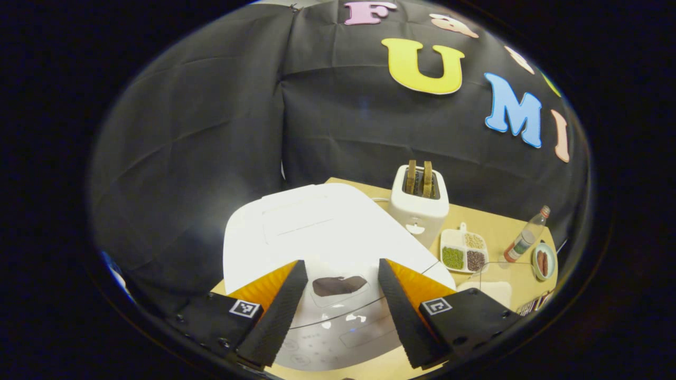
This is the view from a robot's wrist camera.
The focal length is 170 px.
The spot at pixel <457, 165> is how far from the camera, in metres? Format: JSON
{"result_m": 0.588}
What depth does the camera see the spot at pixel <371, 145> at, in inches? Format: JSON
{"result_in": 27.8}
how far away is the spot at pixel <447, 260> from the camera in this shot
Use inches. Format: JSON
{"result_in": 13.3}
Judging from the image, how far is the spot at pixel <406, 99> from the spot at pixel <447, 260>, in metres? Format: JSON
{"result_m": 0.660}
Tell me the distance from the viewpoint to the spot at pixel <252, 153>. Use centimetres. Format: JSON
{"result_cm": 67.6}
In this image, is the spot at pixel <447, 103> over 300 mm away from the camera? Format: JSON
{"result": true}
